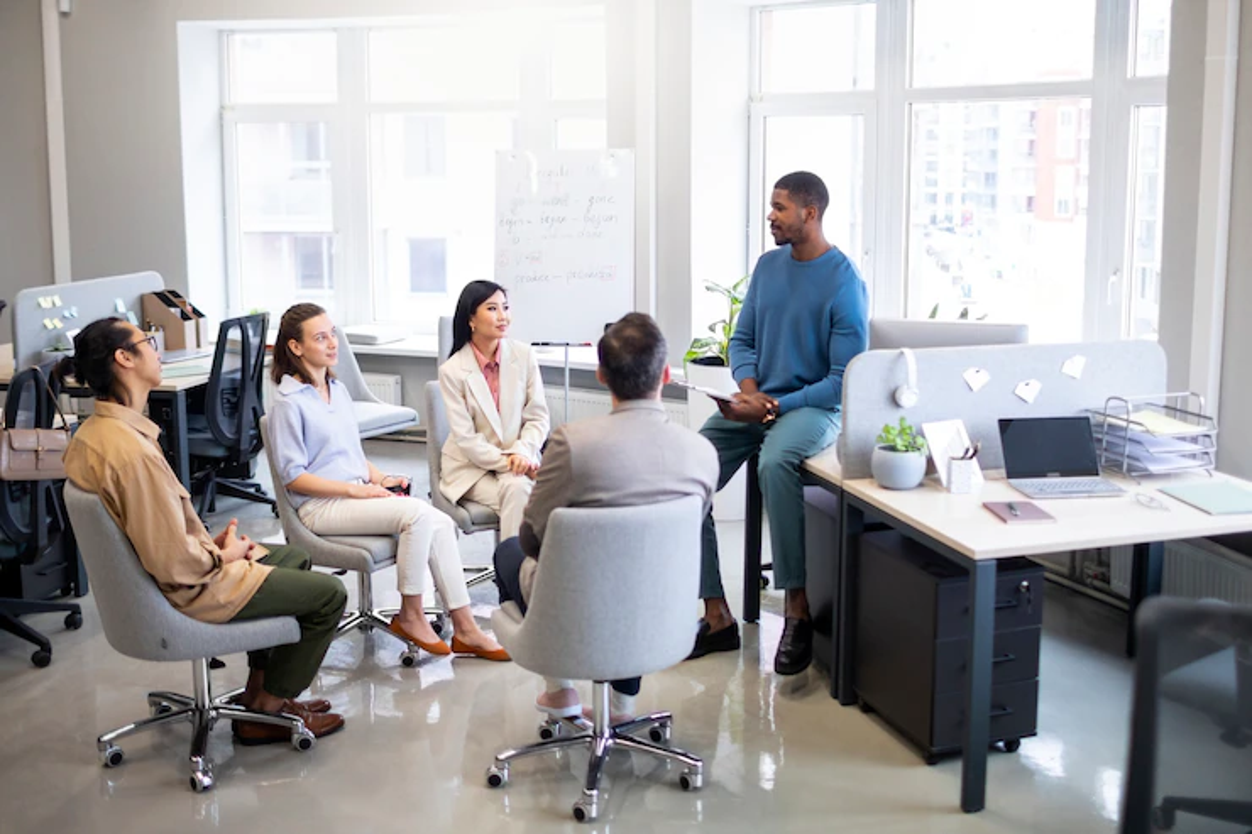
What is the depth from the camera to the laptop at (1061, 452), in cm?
372.5
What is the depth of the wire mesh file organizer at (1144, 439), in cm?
372.3
